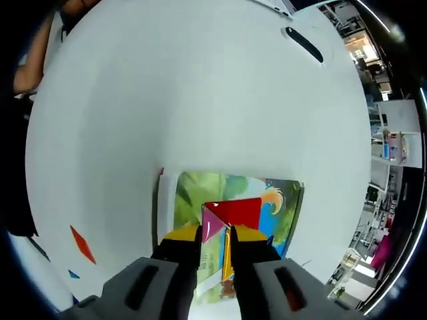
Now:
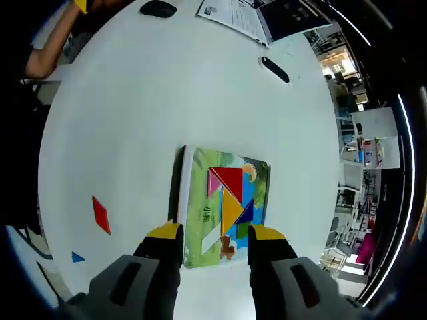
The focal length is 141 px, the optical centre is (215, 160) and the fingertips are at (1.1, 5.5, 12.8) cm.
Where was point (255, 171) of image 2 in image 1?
[281, 198]
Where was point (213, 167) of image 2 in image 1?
[211, 201]
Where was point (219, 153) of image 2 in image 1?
[223, 176]
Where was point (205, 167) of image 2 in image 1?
[196, 203]
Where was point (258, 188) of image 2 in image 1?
[283, 220]
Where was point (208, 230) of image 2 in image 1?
[204, 277]
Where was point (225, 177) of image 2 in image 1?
[232, 214]
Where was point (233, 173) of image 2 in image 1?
[245, 207]
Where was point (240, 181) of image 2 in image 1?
[257, 216]
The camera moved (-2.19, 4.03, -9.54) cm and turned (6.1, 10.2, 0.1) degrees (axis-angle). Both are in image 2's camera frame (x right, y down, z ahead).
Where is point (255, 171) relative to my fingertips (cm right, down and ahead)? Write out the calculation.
In image 1: (281, 198)
Lens distortion: small
With the camera's turn undone = (281, 198) rotated by (-6.1, -10.2, -0.1) degrees = (254, 212)
Parallax in y = 212 - 171 = 41 px
Pixels from centre = 212 - 160 = 52 px
Depth = (focal length · move down - pixels from centre · move ahead) / parallax = (141 · 4.03 - 52 · (-9.54)) / 41 = (568.23 - (-496.08)) / 41 = 1064.31 / 41 = 26.0 cm
Right of the camera ≈ 7.5 cm
Down from the camera ≈ 2.0 cm
From the fingertips = (right, down, depth) - fingertips = (7.5, 2.0, 26.0) - (1.1, 5.5, 12.8) = (6.4, -3.5, 13.2) cm
Between the fingers? no
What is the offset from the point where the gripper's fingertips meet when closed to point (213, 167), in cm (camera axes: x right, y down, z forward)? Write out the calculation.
In image 1: (211, 201)
Lens distortion: small
With the camera's turn undone = (211, 201) rotated by (-6.1, -10.2, -0.1) degrees = (185, 219)
Parallax in y = 219 - 167 = 52 px
Pixels from centre = 219 - 160 = 59 px
Depth = (focal length · move down - pixels from centre · move ahead) / parallax = (141 · 4.03 - 59 · (-9.54)) / 52 = (568.23 - (-562.86)) / 52 = 1131.09 / 52 = 21.8 cm
Right of the camera ≈ -0.3 cm
Down from the camera ≈ 0.9 cm
From the fingertips = (right, down, depth) - fingertips = (-0.3, 0.9, 21.8) - (1.1, 5.5, 12.8) = (-1.4, -4.6, 9.0) cm
Between the fingers? no
